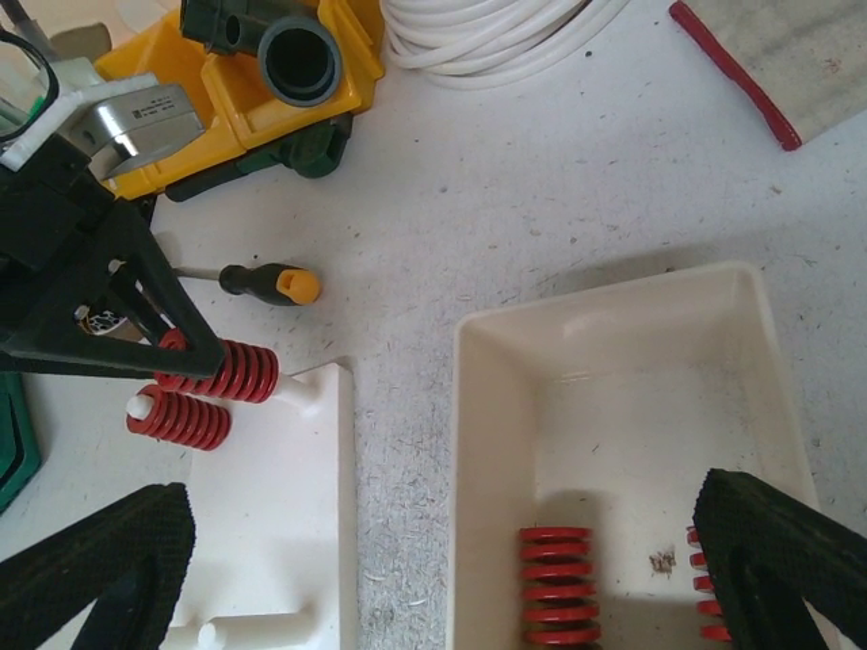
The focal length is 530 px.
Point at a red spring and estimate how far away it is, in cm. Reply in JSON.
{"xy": [561, 612], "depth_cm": 19.1}
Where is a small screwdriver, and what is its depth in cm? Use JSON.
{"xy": [281, 285], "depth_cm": 34.6}
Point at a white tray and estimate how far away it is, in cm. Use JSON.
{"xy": [600, 398], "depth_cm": 24.4}
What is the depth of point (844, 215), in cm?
22.5
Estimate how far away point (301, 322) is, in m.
0.364
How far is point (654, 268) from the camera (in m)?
0.257
